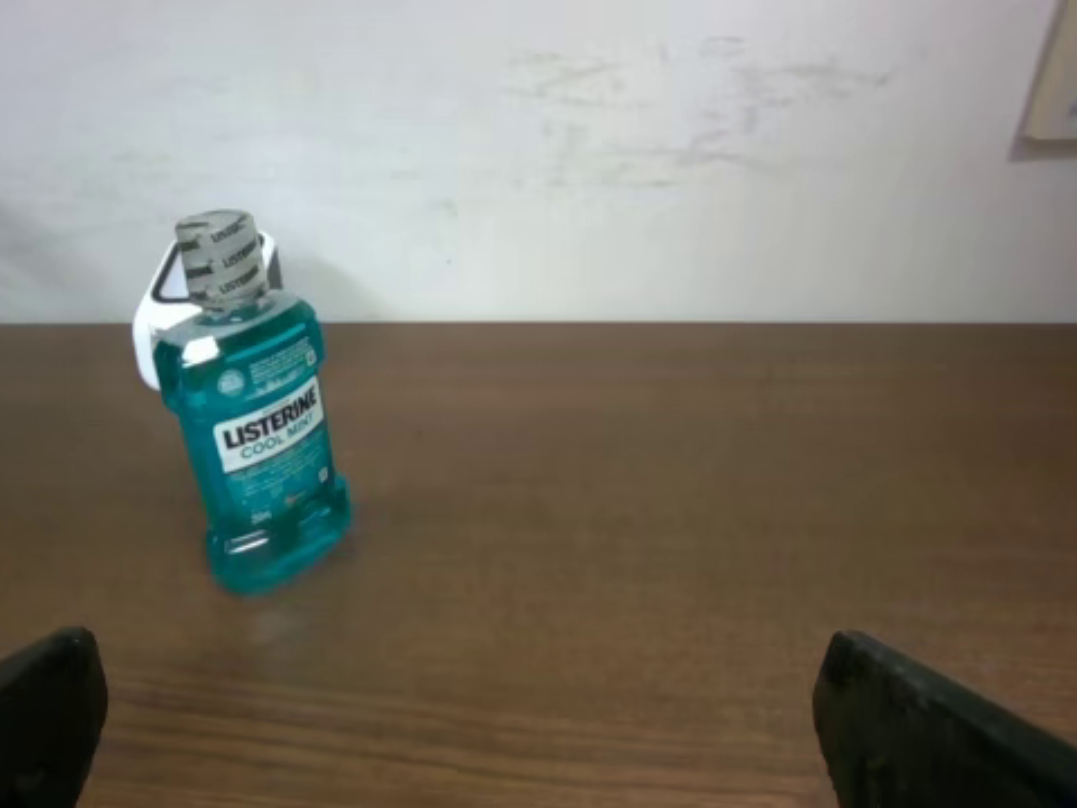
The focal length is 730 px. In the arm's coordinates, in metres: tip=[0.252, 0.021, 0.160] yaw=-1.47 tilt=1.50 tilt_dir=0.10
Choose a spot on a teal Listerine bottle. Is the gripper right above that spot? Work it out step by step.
Teal Listerine bottle: pixel (241, 355)
Where the gripper would land: below the picture
Error right in the picture ≈ -0.094 m
Error up in the picture ≈ 0.219 m
Picture right, in the arm's axes = (cos(yaw), sin(yaw)) = (cos(-1.47), sin(-1.47)) = (0.101, -0.995)
Picture up, in the arm's axes = (-sin(yaw), cos(yaw)) = (0.995, 0.101)
Move = error right × picture right + error up × picture up = -0.094 × (0.101, -0.995) + 0.219 × (0.995, 0.101) = (0.208, 0.116) m
New position = tip + move = (0.252, 0.021) + (0.208, 0.116) = (0.460, 0.137) m
Distance to move = √(0.208² + 0.116²) = 0.238 m
Lined up (within 0.02 m)? 0.238 ≥ 0.02, so no
